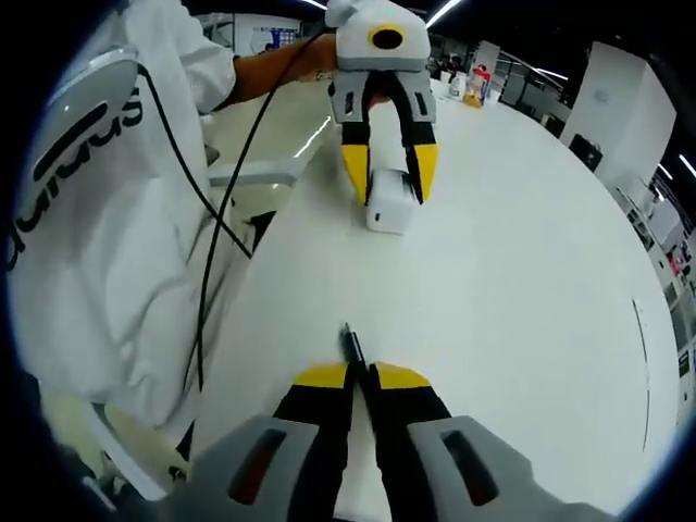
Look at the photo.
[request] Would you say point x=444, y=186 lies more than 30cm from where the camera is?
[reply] no
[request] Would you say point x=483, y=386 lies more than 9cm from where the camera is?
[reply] yes
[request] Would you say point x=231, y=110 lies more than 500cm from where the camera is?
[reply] no
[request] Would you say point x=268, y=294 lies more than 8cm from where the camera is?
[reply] yes
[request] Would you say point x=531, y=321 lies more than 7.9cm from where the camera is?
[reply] yes
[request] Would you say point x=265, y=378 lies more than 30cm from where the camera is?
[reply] no
